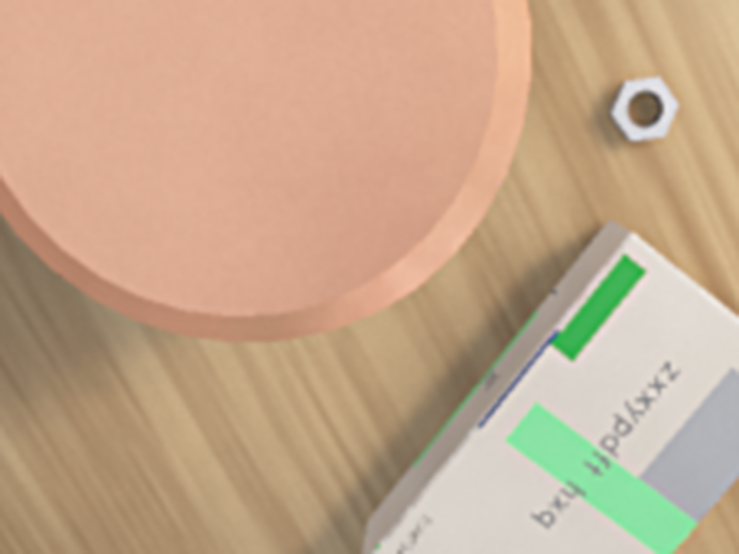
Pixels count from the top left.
- Determine whether the spot at (317, 408) is positioned farther from the camera than the can at (236, 37).
- yes
- Determine whether the box at (581, 461) is positioned farther from the camera than the spot at (463, 135).
- yes
- Determine whether the spot at (40, 386) is positioned farther from the camera than the spot at (519, 86).
- yes
